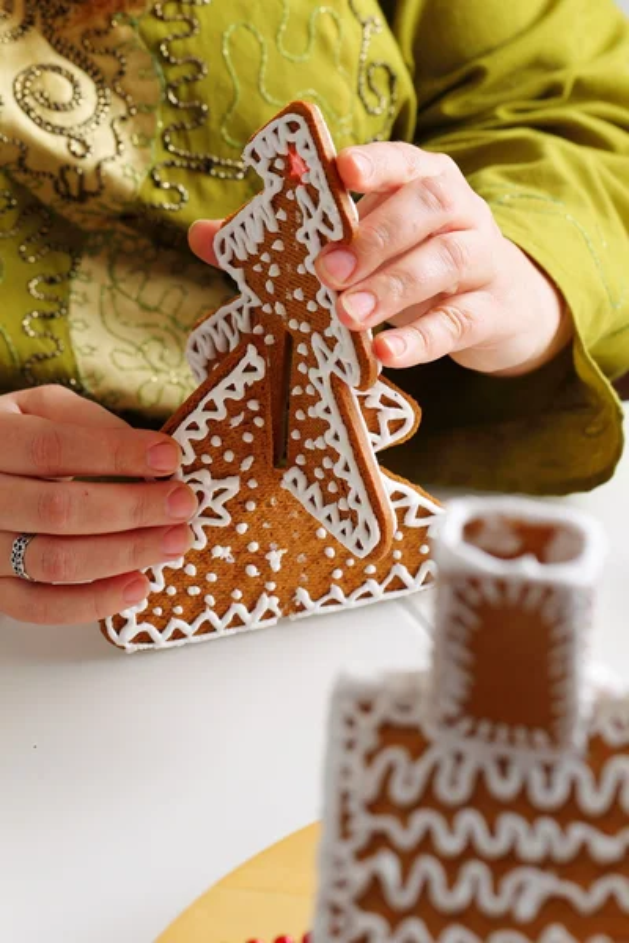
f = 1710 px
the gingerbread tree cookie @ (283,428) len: 16 cm
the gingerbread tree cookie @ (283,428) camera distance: 56 cm
